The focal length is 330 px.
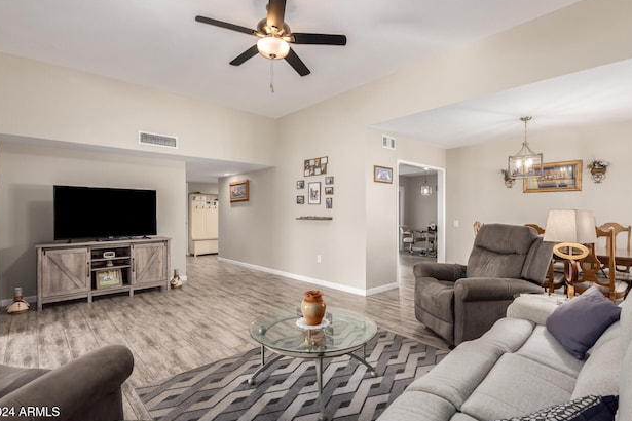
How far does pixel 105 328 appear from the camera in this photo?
3.41m

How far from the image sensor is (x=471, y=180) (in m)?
6.17

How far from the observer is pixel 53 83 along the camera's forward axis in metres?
4.05

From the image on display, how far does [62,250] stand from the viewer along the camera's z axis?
4.10m

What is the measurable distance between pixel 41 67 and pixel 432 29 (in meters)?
4.47

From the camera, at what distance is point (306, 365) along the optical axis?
2.52m

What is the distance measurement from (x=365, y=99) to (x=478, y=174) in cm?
282

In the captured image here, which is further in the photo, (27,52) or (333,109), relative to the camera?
(333,109)

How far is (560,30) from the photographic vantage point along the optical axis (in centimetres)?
295

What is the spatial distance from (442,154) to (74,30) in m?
5.75

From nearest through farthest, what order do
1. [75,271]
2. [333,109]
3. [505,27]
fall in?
1. [505,27]
2. [75,271]
3. [333,109]

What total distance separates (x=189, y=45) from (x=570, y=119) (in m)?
4.86

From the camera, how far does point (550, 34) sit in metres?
3.00

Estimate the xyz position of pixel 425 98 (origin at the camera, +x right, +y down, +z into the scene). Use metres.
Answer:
(1.30, -1.33, 3.95)

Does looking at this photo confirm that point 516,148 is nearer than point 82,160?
No

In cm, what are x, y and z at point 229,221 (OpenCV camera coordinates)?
(-197, 25, 761)

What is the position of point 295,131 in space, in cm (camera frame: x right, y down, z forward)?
(-36, -139, 590)

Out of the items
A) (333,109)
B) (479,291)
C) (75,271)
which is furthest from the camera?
(333,109)

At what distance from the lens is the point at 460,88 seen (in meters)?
3.63

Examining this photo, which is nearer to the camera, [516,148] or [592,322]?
[592,322]

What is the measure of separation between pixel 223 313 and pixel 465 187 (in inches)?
190

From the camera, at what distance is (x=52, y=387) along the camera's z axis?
114 cm

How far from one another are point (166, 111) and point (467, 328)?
4.76m
